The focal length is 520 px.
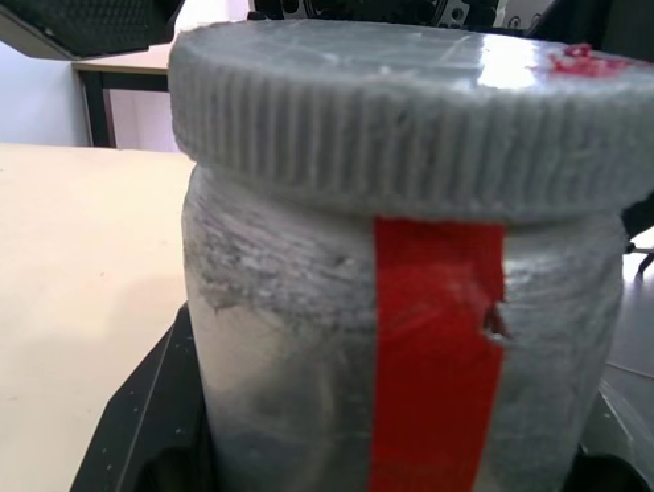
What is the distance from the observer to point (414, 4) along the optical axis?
12.5 cm

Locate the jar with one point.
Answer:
(404, 390)

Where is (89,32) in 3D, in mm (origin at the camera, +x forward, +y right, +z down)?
(65, -30, -27)

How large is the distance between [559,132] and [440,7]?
86 mm

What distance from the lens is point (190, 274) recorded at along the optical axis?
2.36 inches

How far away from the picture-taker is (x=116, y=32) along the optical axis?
69 mm

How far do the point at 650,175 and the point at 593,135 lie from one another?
0.011 meters

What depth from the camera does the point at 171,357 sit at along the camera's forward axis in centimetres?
6.9

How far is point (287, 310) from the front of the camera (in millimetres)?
56

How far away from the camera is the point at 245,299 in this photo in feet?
0.185

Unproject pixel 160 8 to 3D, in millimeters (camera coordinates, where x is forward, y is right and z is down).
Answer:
(74, -24, -34)

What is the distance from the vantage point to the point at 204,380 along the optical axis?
0.200 feet

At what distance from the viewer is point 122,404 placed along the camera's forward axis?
0.063 metres

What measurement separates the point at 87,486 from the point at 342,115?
0.047 meters

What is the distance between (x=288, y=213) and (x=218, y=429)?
0.086 feet
